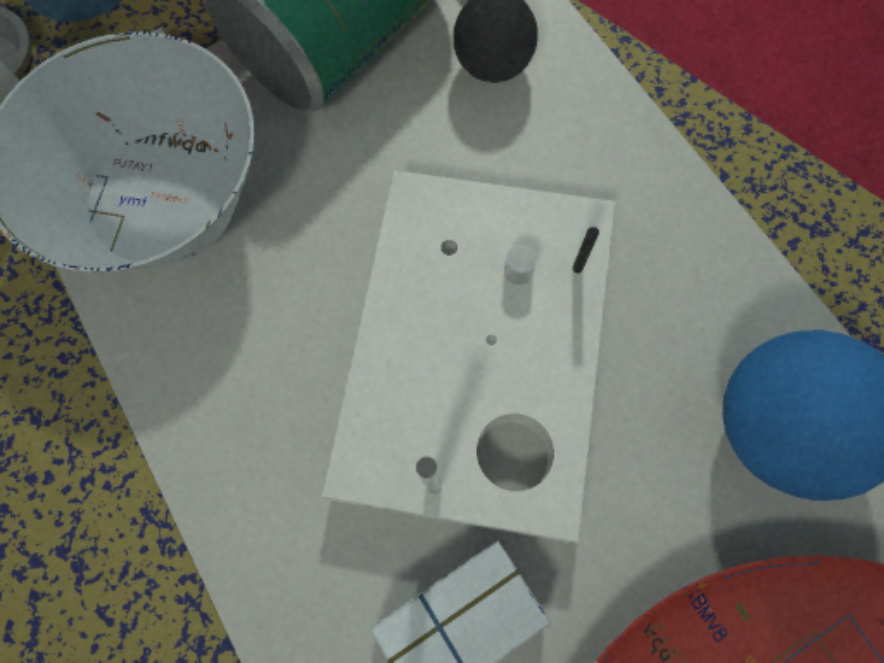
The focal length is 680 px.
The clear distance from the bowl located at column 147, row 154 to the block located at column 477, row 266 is 62 mm.
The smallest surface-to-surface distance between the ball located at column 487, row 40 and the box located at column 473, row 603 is 221 mm.
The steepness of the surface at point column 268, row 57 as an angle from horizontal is 90 deg.
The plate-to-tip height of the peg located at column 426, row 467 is 69 mm.
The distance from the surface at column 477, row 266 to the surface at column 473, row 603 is 140 mm.
